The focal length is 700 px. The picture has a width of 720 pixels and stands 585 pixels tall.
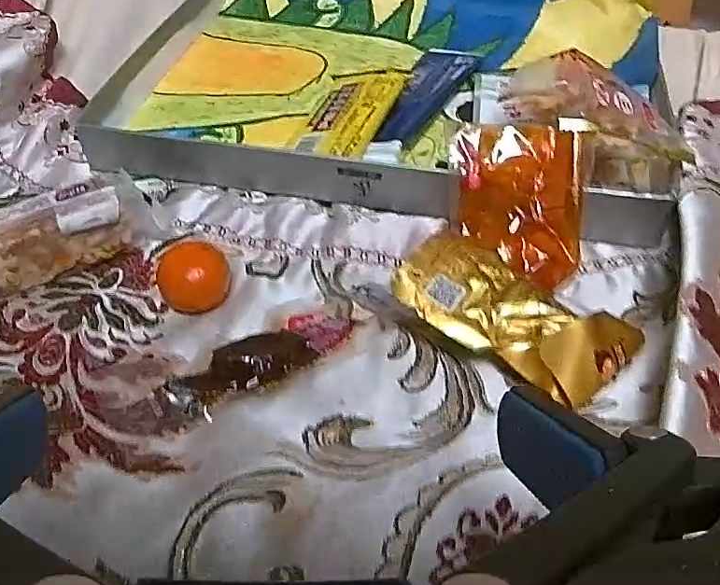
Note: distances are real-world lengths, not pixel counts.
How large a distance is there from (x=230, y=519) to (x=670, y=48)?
451 mm

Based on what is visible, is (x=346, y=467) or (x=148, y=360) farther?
(x=148, y=360)

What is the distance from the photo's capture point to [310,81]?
47.0 centimetres

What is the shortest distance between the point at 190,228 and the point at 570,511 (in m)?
0.313

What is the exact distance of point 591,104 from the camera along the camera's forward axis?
34.0cm

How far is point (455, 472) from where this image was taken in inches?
8.43

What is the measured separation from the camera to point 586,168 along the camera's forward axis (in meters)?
0.324

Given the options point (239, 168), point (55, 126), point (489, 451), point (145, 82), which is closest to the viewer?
point (489, 451)

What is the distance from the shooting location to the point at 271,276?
338mm

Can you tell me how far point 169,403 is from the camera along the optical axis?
269 mm

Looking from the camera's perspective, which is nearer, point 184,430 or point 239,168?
point 184,430

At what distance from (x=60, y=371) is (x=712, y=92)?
420mm

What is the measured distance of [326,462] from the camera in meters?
0.238

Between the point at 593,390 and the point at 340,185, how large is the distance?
0.180 m

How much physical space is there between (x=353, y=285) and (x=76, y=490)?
0.167m

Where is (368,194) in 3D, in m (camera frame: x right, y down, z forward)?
(0.005, -0.052, 0.371)

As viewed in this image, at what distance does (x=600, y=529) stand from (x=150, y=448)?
204 millimetres

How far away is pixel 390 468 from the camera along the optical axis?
0.732 feet

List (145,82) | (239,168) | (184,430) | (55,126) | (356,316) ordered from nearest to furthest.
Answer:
1. (184,430)
2. (356,316)
3. (239,168)
4. (55,126)
5. (145,82)

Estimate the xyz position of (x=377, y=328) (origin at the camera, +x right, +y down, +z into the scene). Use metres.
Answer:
(0.008, 0.016, 0.306)

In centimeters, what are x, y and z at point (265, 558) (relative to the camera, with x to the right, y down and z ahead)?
(-2.6, 7.9, 19.6)

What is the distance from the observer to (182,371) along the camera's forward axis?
285mm

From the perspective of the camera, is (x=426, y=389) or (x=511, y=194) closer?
(x=426, y=389)
